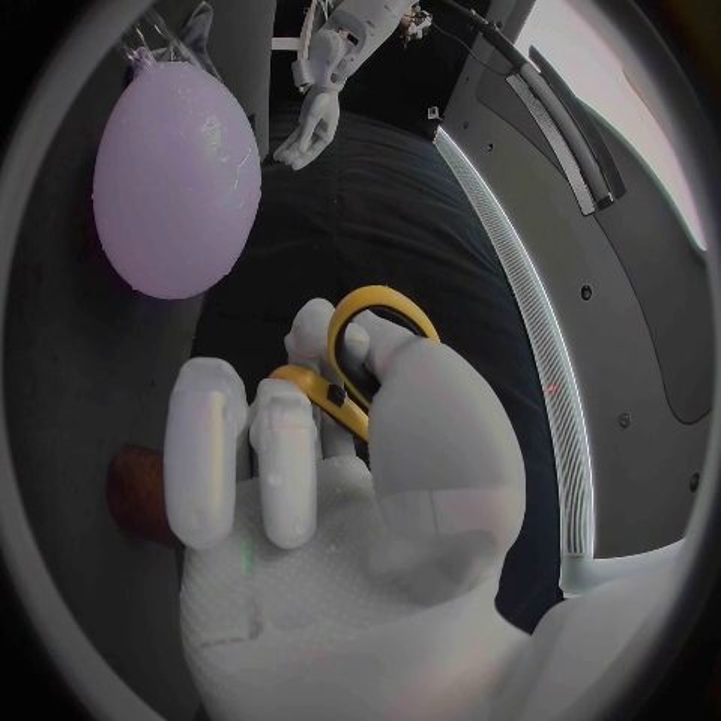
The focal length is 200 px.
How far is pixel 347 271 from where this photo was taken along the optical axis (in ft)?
2.736

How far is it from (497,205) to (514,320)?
844 mm

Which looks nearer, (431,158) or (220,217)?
(220,217)

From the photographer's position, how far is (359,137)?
1434 mm

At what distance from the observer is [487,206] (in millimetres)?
1371

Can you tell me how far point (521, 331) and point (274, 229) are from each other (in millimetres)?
1578

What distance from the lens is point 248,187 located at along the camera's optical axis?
13.5cm

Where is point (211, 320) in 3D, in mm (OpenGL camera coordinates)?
(-505, 109, -603)

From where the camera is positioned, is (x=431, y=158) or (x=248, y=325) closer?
(x=248, y=325)

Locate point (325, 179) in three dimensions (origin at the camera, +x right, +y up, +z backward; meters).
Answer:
(-0.179, 0.868, -1.034)

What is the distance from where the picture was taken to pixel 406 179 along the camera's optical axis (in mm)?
1327

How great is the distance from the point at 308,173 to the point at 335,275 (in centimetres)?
69.3

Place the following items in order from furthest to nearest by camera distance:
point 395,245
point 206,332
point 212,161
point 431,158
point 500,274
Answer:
1. point 431,158
2. point 500,274
3. point 395,245
4. point 206,332
5. point 212,161

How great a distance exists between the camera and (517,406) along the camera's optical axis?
35.33 inches

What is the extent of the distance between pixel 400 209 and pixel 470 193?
1.065 m

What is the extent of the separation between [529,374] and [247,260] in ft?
5.286

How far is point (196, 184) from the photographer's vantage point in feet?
0.295

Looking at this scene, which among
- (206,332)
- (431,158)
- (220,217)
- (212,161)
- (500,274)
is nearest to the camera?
(212,161)

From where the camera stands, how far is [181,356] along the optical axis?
0.839ft

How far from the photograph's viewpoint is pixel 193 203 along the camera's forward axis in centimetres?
9.5

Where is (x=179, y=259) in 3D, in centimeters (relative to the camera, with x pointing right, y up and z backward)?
(-13.3, 6.1, -11.2)

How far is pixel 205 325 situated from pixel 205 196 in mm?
647

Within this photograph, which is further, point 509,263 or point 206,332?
point 509,263
